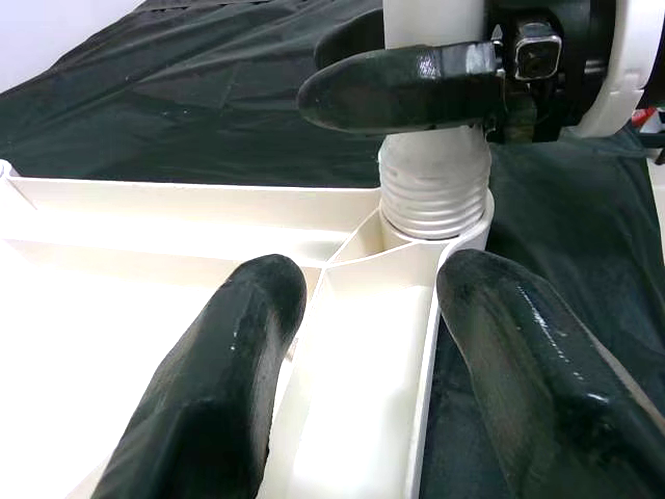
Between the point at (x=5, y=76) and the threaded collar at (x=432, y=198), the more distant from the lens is the point at (x=5, y=76).
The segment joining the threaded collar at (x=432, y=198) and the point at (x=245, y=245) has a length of 0.127m.
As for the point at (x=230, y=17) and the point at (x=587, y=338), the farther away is the point at (x=230, y=17).
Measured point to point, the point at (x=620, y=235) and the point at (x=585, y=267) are 0.032m apart.
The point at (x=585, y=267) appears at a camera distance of 0.217m.
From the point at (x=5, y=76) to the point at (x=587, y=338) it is 0.642m.
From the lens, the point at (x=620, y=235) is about 0.227m away.
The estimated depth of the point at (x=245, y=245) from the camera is 0.257m.
